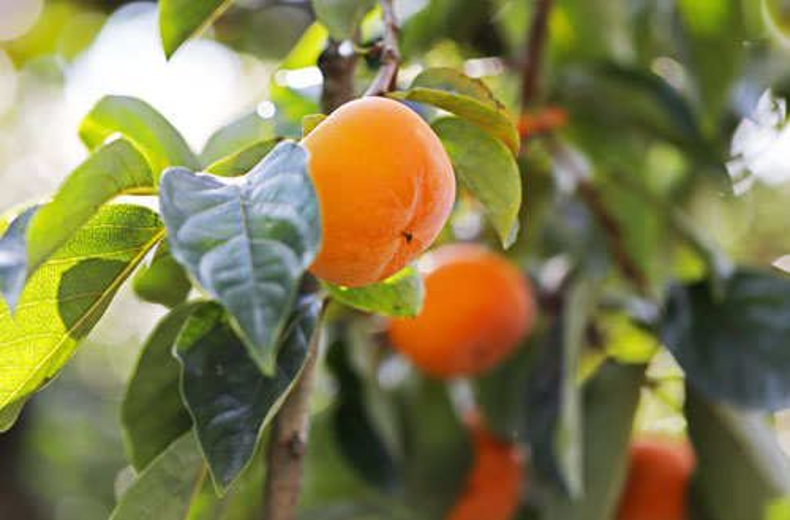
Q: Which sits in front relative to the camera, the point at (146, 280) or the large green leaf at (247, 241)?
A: The large green leaf at (247, 241)
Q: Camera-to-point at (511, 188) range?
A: 52.2 centimetres
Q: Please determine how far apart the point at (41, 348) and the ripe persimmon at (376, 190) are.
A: 13.4 centimetres
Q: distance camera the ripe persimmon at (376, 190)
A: 46.0 centimetres
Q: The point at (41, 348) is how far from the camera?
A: 48.2 centimetres
